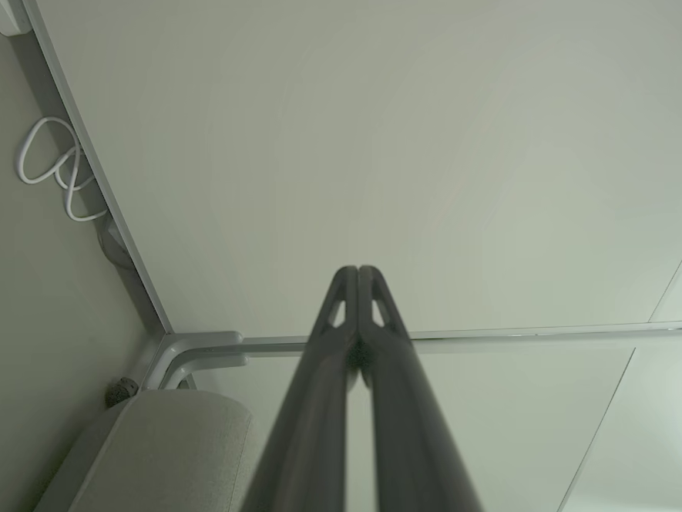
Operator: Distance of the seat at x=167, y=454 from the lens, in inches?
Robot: It's 23.8 in away.
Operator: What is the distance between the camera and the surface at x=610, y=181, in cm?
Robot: 66.6 cm, roughly.
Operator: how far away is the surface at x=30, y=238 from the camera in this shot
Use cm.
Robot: Roughly 63.9 cm.
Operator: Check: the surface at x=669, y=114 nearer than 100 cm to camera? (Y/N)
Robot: Y
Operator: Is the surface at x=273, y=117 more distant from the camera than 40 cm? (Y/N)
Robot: Y
